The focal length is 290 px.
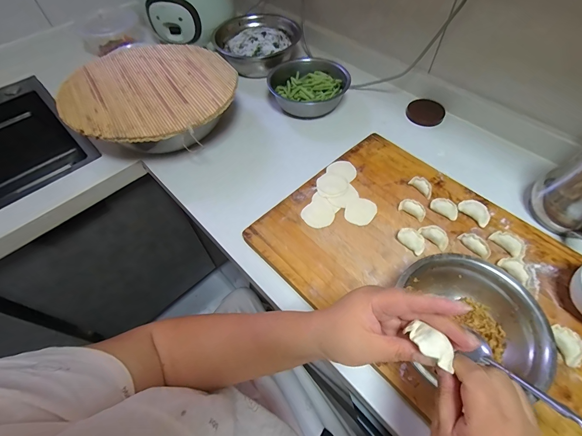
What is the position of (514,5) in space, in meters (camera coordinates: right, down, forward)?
(0.453, -0.431, 0.588)

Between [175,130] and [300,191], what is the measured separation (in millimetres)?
246

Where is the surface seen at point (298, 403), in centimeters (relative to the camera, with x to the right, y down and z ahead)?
(1.5, 37.8, 59.2)

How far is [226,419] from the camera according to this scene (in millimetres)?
277

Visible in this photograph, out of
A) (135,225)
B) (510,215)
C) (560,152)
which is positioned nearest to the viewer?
(510,215)

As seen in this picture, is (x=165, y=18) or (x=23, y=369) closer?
(x=23, y=369)

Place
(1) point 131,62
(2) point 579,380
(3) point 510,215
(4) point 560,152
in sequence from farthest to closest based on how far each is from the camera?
(1) point 131,62
(4) point 560,152
(3) point 510,215
(2) point 579,380

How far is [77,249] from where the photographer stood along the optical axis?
0.666 metres

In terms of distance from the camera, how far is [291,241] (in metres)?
0.475

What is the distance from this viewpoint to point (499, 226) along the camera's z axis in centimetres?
48.3

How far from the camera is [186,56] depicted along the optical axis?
656 mm

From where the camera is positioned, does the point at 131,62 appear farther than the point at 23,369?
Yes

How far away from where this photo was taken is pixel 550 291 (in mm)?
422

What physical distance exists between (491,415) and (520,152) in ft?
1.911

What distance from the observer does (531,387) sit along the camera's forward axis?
0.994ft

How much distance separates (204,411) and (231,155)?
0.488m

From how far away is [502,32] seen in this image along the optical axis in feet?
2.061

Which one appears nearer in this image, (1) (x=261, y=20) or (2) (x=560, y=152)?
(2) (x=560, y=152)

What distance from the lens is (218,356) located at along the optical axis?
11.97 inches

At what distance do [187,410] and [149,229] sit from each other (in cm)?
64.0

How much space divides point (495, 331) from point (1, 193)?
1.226 m

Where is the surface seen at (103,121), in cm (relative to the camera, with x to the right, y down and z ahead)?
(-34.2, -17.6, 53.1)

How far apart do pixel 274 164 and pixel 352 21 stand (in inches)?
32.93
